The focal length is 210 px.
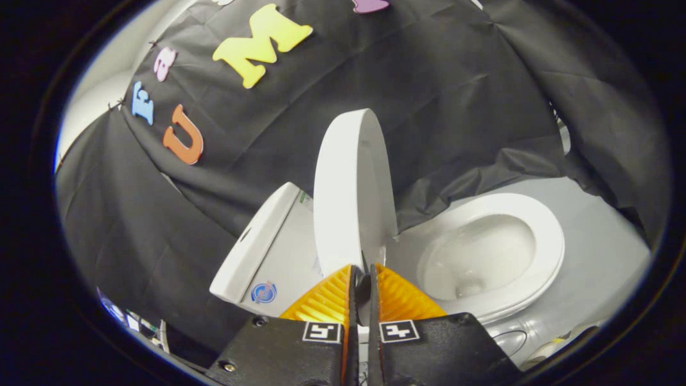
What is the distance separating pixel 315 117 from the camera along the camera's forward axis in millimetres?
863

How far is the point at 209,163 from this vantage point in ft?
3.259

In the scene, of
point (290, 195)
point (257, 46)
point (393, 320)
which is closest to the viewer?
point (393, 320)

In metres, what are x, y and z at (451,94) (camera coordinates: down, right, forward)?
(-0.503, 0.475, 0.729)

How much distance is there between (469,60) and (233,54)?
106.1cm

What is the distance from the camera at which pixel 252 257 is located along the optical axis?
34.4 cm

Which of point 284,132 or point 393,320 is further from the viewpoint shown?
point 284,132

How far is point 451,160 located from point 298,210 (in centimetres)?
83.5

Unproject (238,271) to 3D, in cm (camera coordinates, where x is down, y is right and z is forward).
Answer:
(15.8, -18.6, 30.4)

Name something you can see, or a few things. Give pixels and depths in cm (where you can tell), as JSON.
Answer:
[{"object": "toilet lid", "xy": [349, 193]}, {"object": "black cloth wall", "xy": [462, 97], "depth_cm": 71.6}, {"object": "small round sticker", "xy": [263, 292], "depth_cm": 31.6}, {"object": "small square black-and-white marker", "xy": [322, 332], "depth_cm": 6.6}, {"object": "bowl", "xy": [484, 257]}, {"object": "toilet seat", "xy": [542, 238]}]

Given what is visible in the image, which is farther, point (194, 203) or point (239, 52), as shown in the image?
point (194, 203)

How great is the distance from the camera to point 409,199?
112.9cm

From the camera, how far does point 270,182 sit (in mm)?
1071

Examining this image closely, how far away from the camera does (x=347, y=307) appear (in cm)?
9.3

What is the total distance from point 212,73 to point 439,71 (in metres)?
1.079

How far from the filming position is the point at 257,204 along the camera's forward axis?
45.51 inches

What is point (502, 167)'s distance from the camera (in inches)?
32.35

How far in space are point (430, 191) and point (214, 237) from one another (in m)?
1.403
